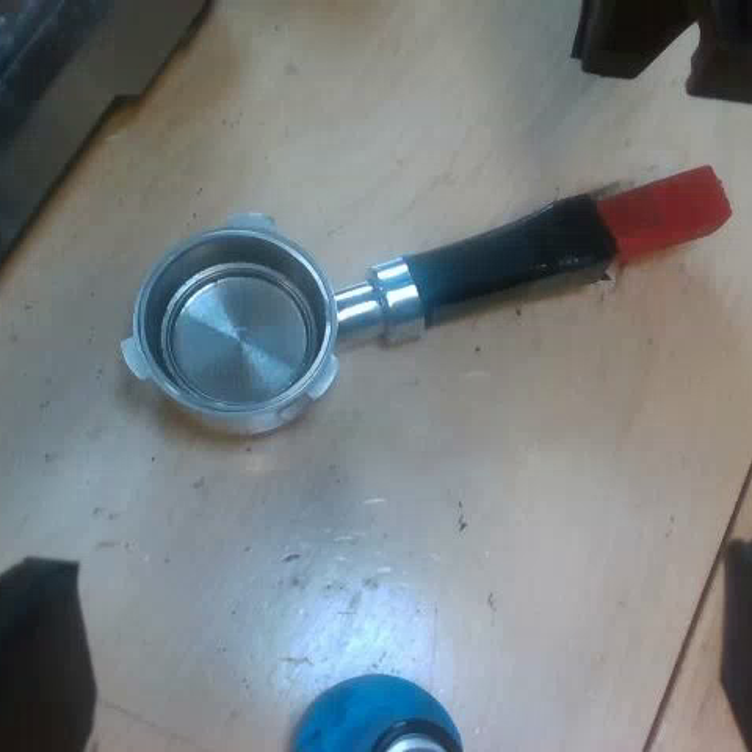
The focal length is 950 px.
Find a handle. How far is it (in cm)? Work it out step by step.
Pixel: (564, 238)
Opposite edges: (418, 293), (607, 230)
Span in the image = √((607 − 418)² + (293 − 230)²) = 199 px
Physical span ≈ 7.0 cm
Depth = focal length × physical span / span in the image = 950 × 7.0 / 199 = 33.4 cm
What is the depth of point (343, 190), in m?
0.345
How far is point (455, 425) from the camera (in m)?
0.322
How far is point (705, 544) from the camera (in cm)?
32.1
